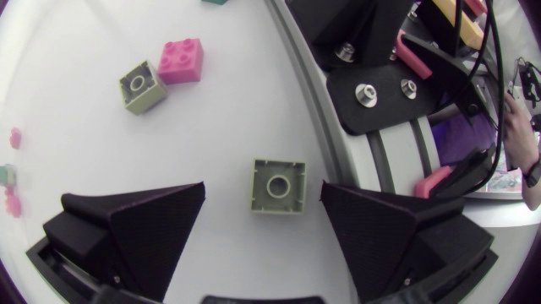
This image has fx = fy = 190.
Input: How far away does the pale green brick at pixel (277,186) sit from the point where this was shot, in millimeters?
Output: Approx. 114mm.
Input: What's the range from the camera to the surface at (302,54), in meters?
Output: Approx. 0.123m.
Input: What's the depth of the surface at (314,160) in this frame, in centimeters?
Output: Approx. 13.2cm.
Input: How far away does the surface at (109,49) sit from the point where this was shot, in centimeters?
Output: Approx. 15.5cm.
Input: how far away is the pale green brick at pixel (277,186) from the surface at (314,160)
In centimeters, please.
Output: Approx. 3.5cm.
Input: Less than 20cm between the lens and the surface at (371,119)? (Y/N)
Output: Y.
